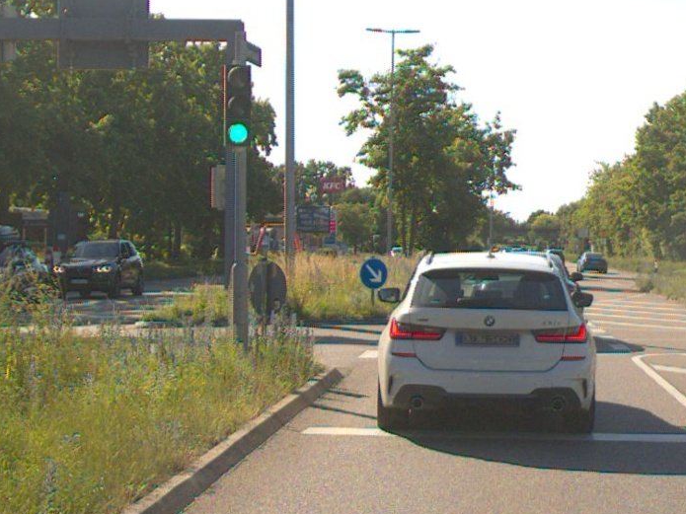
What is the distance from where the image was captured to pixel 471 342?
12.2 meters

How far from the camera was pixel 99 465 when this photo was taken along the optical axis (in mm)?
9185

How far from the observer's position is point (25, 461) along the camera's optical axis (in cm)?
893

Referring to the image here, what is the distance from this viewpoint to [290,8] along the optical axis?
121 feet

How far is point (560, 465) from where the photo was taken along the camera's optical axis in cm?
1123

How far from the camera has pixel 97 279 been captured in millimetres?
49202

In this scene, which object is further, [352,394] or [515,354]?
[352,394]

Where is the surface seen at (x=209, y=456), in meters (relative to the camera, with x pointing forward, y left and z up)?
(10.94, 0.89, -1.28)

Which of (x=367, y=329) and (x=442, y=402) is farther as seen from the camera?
(x=367, y=329)

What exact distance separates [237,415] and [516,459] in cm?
239

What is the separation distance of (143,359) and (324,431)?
9.21 ft

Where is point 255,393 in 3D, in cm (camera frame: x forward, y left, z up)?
(1400, 74, -112)

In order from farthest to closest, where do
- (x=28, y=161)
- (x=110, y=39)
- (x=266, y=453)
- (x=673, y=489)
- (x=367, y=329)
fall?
(x=28, y=161) → (x=110, y=39) → (x=367, y=329) → (x=266, y=453) → (x=673, y=489)

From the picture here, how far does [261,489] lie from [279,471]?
82 centimetres

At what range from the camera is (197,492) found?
32.1ft

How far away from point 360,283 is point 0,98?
3266 centimetres

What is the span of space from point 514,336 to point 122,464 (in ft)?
12.6

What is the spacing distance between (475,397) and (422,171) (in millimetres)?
63066

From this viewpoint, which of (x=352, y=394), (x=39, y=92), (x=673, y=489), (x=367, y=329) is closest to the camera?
(x=673, y=489)

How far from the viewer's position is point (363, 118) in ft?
250

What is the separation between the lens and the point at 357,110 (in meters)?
76.4

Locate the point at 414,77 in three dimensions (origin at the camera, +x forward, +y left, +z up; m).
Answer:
(75.70, -3.36, 8.12)

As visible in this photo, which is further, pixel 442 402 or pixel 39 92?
pixel 39 92
